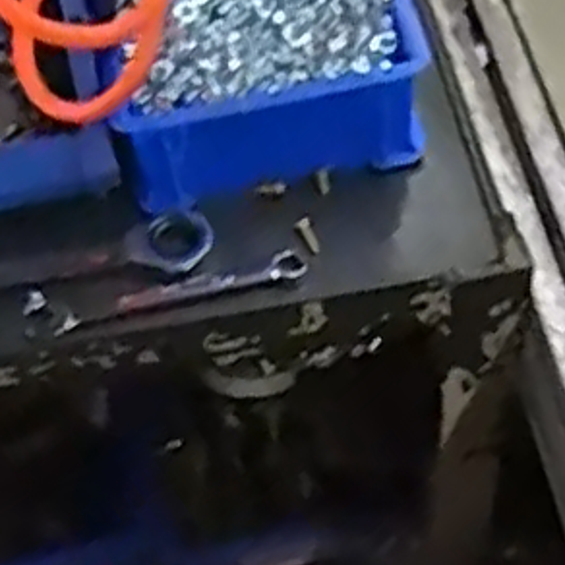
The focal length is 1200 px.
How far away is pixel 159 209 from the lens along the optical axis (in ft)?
1.900

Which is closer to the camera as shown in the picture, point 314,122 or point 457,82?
point 314,122

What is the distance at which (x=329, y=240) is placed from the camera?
1.862 ft

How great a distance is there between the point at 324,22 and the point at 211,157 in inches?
3.19

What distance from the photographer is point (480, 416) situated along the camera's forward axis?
0.635m

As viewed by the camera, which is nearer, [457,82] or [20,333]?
[20,333]

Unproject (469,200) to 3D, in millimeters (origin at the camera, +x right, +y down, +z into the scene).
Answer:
(88, -38, 569)

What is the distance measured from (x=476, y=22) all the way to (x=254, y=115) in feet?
0.644

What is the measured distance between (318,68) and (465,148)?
0.291 feet

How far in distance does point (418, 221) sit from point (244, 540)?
0.395 m

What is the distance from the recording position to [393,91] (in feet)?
1.815

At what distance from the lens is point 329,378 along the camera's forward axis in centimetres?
90.7

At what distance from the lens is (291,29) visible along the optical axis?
0.563 m

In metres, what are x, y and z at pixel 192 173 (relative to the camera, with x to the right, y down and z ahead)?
(-0.042, -0.051, 0.569)

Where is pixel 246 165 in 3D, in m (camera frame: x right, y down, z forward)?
(-0.017, -0.055, 0.575)

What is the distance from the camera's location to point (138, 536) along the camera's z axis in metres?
0.903

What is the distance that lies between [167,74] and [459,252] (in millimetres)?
155

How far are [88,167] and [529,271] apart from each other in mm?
213

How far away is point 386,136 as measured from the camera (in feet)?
1.899

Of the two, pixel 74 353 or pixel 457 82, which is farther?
pixel 457 82

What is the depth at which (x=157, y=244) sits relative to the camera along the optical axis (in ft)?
1.892
